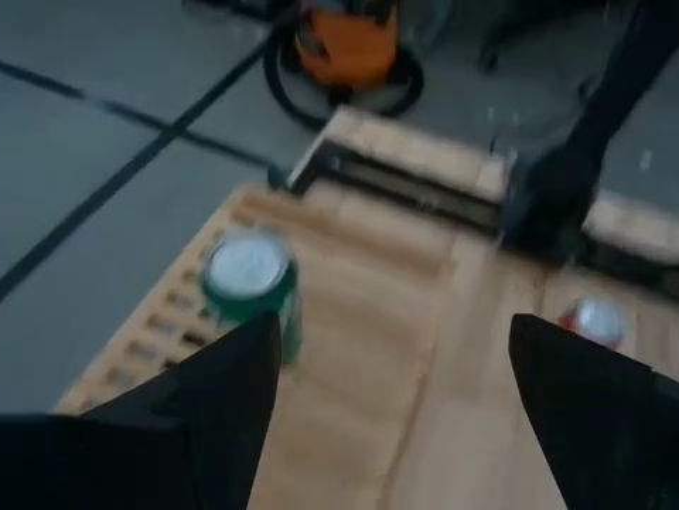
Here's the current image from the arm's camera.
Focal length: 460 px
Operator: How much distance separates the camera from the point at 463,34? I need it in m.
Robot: 2.87 meters
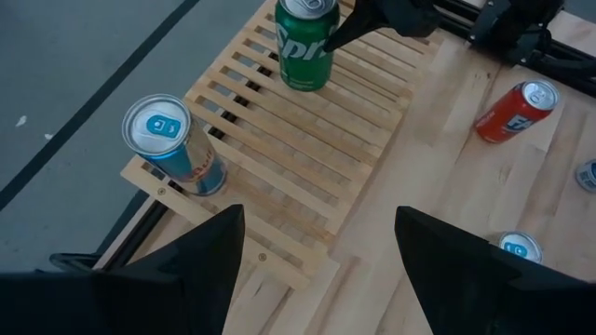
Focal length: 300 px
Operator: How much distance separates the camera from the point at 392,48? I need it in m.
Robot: 0.42 meters
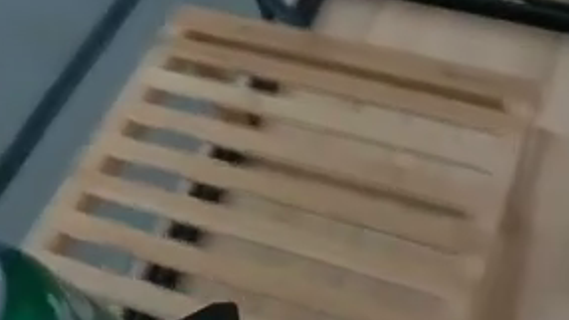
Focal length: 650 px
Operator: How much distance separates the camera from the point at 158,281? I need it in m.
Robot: 0.37 meters
